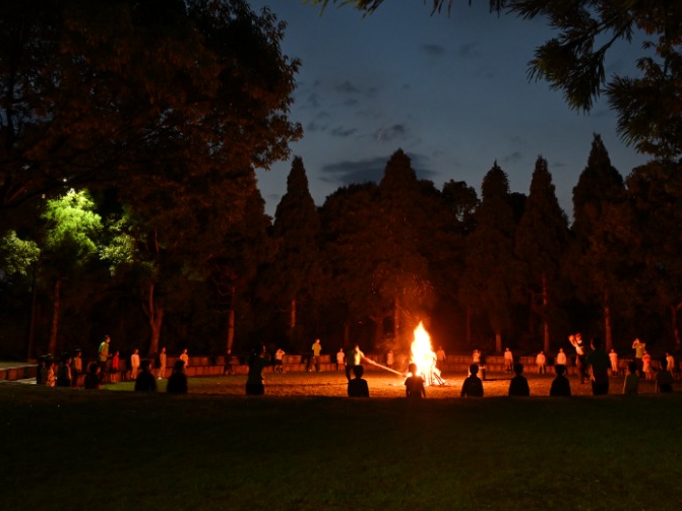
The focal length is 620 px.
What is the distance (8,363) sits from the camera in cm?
2807

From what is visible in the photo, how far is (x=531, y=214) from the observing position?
42.9 m

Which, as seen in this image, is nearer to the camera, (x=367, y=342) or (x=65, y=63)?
(x=65, y=63)

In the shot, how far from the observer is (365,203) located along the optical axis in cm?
4847

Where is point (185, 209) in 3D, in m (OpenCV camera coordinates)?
(-4.31, -1.30, 17.98)

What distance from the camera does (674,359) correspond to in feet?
92.5

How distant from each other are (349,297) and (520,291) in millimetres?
12811

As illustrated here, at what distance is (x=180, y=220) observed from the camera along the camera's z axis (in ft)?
107

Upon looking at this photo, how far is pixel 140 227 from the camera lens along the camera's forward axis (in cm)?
3145

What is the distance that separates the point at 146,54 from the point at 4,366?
1719 centimetres

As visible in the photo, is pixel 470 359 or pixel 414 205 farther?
pixel 414 205

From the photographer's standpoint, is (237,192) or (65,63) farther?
(237,192)

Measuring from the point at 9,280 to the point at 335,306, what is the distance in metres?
25.2

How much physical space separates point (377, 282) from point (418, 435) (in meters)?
37.9

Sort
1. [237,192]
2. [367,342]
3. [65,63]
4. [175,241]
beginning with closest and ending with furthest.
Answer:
1. [65,63]
2. [237,192]
3. [175,241]
4. [367,342]

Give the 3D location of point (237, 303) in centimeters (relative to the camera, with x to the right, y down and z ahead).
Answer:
(-645, 298, 4041)

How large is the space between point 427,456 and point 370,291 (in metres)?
39.5

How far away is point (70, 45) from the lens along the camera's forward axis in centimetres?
1178

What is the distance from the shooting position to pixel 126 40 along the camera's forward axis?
37.9 feet

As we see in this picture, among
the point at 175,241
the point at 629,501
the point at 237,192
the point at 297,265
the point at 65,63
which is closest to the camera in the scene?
the point at 629,501

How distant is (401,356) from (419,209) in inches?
559

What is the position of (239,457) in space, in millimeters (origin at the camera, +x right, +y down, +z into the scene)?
(-1296, 2620, 8408)

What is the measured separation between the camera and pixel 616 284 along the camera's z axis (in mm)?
34638
